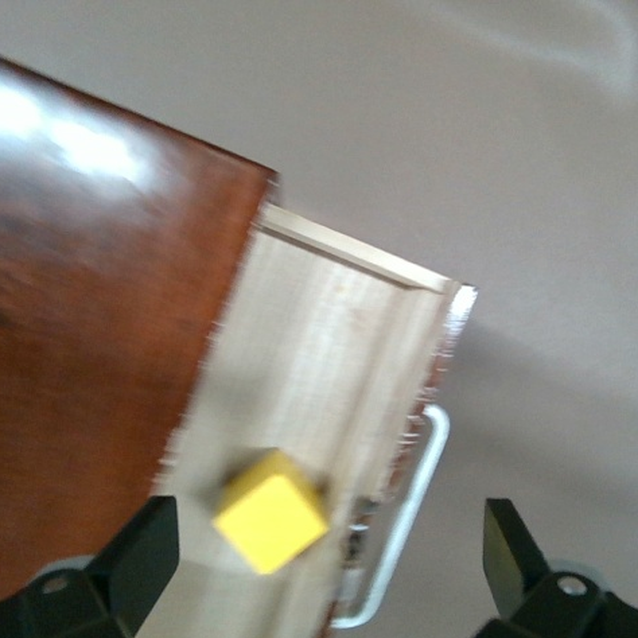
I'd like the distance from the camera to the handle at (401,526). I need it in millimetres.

Somewhere near 359 millimetres.

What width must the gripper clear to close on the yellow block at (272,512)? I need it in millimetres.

Maybe 68 millimetres.

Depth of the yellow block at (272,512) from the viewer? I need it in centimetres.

32.8 centimetres.

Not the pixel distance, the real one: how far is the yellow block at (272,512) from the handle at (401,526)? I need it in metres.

~0.092 metres

